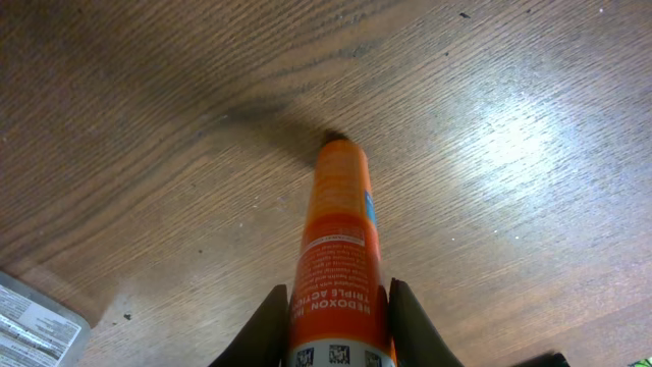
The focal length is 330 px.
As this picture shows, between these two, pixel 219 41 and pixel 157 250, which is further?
pixel 157 250

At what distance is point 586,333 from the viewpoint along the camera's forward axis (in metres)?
0.283

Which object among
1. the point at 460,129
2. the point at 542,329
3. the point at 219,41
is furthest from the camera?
the point at 542,329

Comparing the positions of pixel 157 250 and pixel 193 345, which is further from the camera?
pixel 193 345

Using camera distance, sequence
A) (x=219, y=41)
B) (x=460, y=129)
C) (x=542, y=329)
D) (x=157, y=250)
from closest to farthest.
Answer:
1. (x=219, y=41)
2. (x=460, y=129)
3. (x=157, y=250)
4. (x=542, y=329)

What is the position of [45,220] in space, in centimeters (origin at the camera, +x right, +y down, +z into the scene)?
(-16.8, 2.3, 19.8)

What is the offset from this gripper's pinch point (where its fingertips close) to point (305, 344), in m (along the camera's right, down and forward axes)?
(-0.004, 0.000, -0.023)

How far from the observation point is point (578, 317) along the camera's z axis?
0.271m

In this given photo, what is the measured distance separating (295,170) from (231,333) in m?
0.152

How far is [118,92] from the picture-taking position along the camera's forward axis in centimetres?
16.5

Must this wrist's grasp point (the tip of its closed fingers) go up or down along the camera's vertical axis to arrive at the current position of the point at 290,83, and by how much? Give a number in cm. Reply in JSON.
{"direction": "up", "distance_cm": 8.5}

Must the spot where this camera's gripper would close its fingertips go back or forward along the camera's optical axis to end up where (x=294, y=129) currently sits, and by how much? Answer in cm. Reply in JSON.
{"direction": "forward", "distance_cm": 8.4}

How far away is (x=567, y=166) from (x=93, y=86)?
268mm

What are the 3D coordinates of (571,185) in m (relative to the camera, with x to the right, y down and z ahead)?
(0.156, 0.002, 0.206)

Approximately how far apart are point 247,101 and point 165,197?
78 millimetres

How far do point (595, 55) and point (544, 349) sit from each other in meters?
0.253

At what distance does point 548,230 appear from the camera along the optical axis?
8.80 inches

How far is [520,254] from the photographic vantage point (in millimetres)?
233

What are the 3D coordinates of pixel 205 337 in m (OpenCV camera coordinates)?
(-0.093, 0.122, 0.258)

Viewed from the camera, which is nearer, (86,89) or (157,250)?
(86,89)

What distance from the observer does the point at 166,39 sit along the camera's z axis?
15.4 centimetres

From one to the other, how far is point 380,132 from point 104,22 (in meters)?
0.143

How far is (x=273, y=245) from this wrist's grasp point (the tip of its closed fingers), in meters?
0.126

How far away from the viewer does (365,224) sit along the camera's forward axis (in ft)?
0.359

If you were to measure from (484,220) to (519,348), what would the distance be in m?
0.155

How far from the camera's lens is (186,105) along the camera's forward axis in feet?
0.556

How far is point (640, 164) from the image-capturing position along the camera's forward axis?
0.201m
